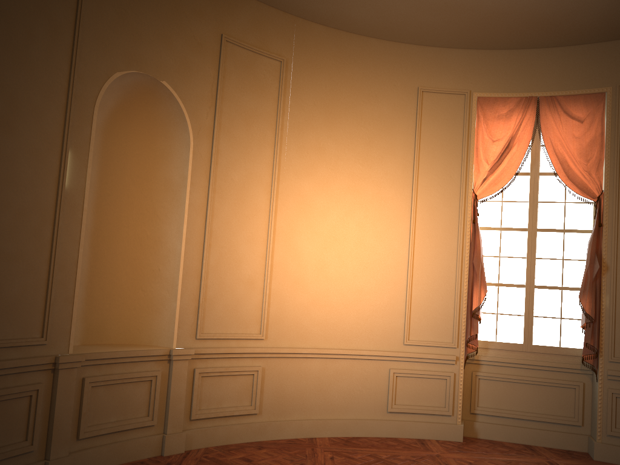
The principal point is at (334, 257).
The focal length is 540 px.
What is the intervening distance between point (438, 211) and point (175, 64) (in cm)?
301

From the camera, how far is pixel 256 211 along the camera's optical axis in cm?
521

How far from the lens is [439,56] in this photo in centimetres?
596

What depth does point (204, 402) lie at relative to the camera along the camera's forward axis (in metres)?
4.84

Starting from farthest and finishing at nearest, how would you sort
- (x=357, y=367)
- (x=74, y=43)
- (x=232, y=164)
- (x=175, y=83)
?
(x=357, y=367), (x=232, y=164), (x=175, y=83), (x=74, y=43)

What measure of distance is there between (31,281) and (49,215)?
1.52 feet

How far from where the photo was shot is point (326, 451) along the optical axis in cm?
493

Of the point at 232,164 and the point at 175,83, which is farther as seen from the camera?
the point at 232,164

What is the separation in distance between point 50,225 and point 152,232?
3.77ft

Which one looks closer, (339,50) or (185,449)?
(185,449)

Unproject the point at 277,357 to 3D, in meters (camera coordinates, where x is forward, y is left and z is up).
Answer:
(5.29, 0.57, -0.99)

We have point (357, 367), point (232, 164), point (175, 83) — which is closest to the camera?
point (175, 83)

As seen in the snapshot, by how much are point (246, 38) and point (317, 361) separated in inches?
128

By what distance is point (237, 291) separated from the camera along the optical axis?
5075mm

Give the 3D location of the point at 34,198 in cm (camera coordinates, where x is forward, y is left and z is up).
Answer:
(357, 200, 39)

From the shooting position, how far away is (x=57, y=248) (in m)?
3.72

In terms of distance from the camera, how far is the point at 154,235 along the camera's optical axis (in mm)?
4793

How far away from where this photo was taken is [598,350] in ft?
17.7

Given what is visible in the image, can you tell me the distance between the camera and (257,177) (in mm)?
5221

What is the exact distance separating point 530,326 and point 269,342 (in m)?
2.81

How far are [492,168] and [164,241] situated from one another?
3466mm

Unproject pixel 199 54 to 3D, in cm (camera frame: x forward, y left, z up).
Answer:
(482, 122, 182)

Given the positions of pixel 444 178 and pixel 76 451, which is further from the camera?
pixel 444 178
